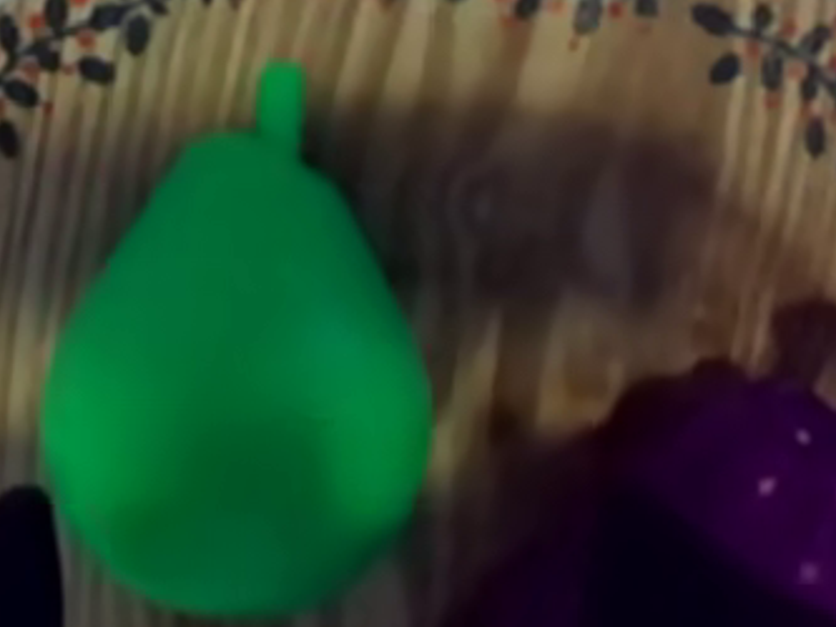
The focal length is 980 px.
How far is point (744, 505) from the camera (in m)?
0.16
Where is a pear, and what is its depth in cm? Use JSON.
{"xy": [237, 405], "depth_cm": 15.1}
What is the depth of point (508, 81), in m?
0.19
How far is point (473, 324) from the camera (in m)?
0.20
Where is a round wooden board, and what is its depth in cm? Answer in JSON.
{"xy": [648, 154], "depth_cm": 19.2}
